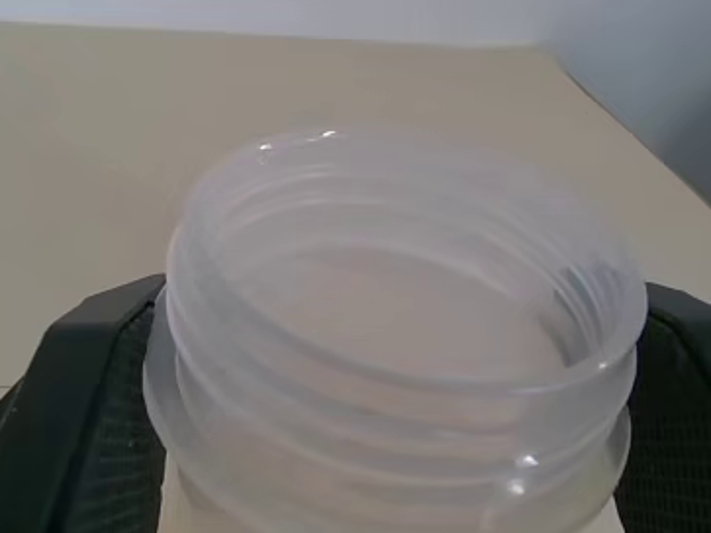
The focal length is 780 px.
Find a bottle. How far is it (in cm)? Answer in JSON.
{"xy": [347, 443], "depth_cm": 6.7}
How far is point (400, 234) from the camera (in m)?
0.096
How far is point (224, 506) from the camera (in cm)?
7.3
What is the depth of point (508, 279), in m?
0.092
